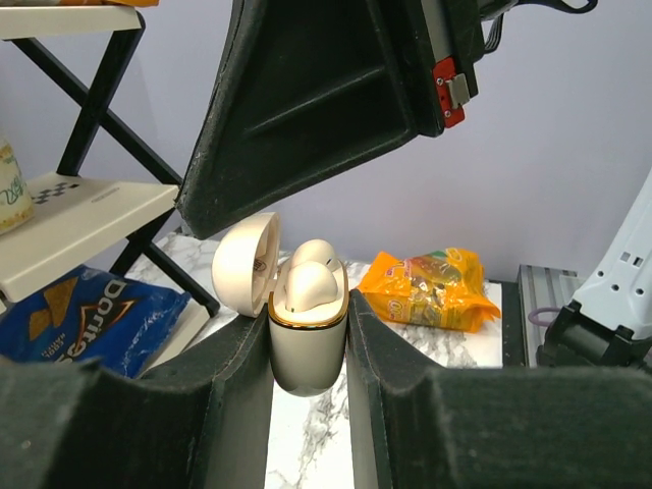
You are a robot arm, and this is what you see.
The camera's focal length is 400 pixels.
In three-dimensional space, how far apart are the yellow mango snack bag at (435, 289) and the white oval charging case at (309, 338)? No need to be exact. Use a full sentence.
A string stretched from the yellow mango snack bag at (435, 289) to the white oval charging case at (309, 338) would measure 0.51 m.
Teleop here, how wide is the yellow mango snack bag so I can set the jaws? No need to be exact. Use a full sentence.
Side to side, the width of the yellow mango snack bag is about 0.12 m.
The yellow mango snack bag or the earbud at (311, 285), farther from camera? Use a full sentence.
As for the yellow mango snack bag and the earbud at (311, 285), the farther away is the yellow mango snack bag.
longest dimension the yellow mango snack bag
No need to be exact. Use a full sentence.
Along its longest axis, the yellow mango snack bag measures 0.18 m.
